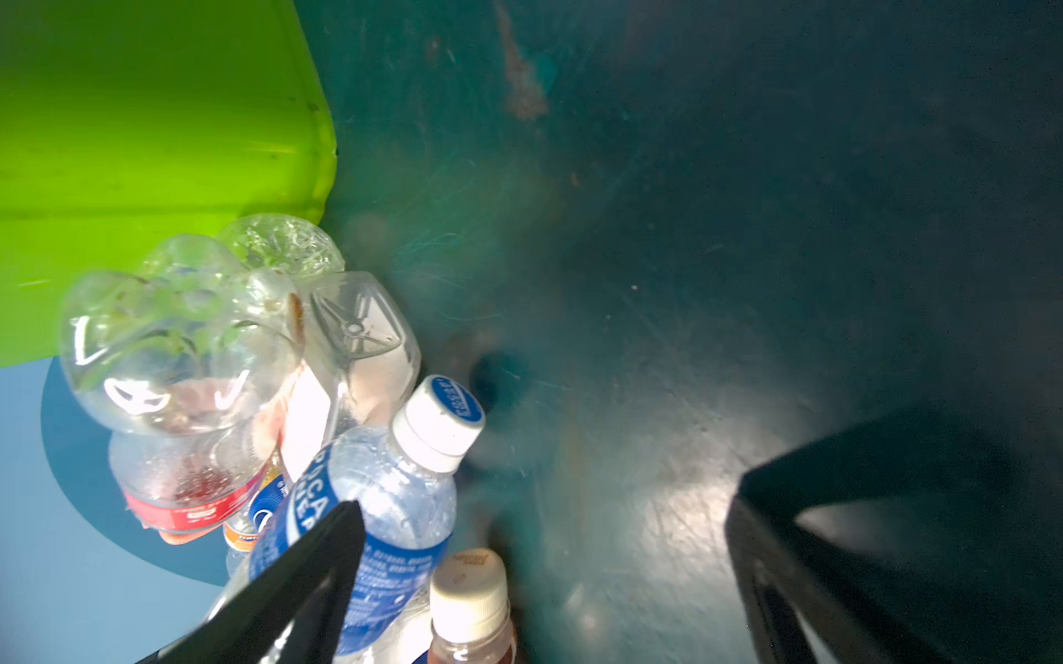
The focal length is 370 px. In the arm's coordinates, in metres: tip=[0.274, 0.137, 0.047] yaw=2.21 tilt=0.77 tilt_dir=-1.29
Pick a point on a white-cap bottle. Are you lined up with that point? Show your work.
White-cap bottle: at (397, 488)
Where the gripper would land, going straight down: (602, 452)
Error right in the picture ≈ -0.061 m
Error up in the picture ≈ -0.020 m
Picture right, in the arm's axes = (cos(yaw), sin(yaw)) = (cos(2.21), sin(2.21)) = (-0.597, 0.803)
Picture up, in the arm's axes = (-sin(yaw), cos(yaw)) = (-0.803, -0.597)
Move = error right × picture right + error up × picture up = -0.061 × (-0.597, 0.803) + (-0.020) × (-0.803, -0.597) = (0.052, -0.037) m
New position = tip + move = (0.274, 0.137) + (0.052, -0.037) = (0.326, 0.100) m
Length of the move = √(0.052² + (-0.037)²) = 0.064 m
Lined up (within 0.02 m)? 0.064 ≥ 0.02, so no
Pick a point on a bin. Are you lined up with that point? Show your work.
Bin: at (145, 114)
Where the gripper would land, going straight down: (602, 452)
Error right in the picture ≈ -0.164 m
Error up in the picture ≈ 0.107 m
Picture right, in the arm's axes = (cos(yaw), sin(yaw)) = (cos(2.21), sin(2.21)) = (-0.597, 0.803)
Picture up, in the arm's axes = (-sin(yaw), cos(yaw)) = (-0.803, -0.597)
Move = error right × picture right + error up × picture up = -0.164 × (-0.597, 0.803) + 0.107 × (-0.803, -0.597) = (0.012, -0.196) m
New position = tip + move = (0.274, 0.137) + (0.012, -0.196) = (0.286, -0.059) m
Length of the move = √(0.012² + (-0.196)²) = 0.196 m
Lined up (within 0.02 m)? 0.196 ≥ 0.02, so no
